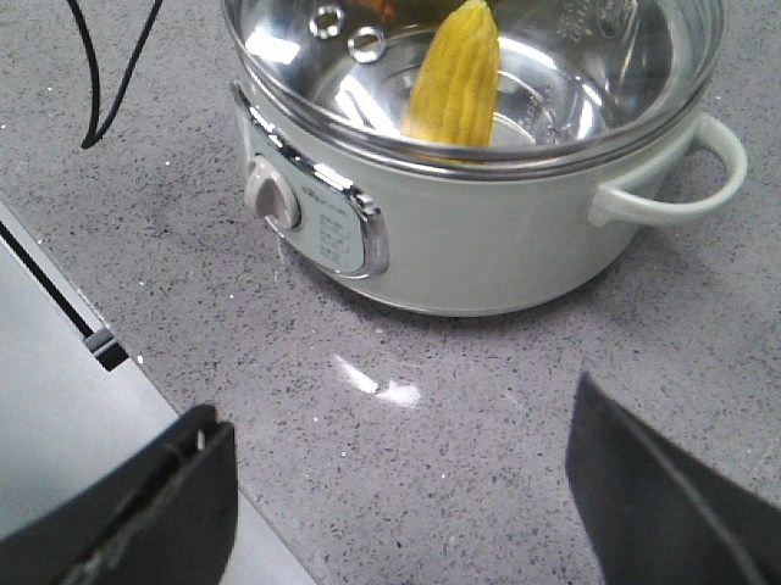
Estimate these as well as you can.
[request] Coming at the knob from the same side as the corn: is that the left or right in the camera image?
[reply] right
[request] If I tell someone standing where the camera is to look right of the corn to find the knob, is that correct advice?
[reply] no
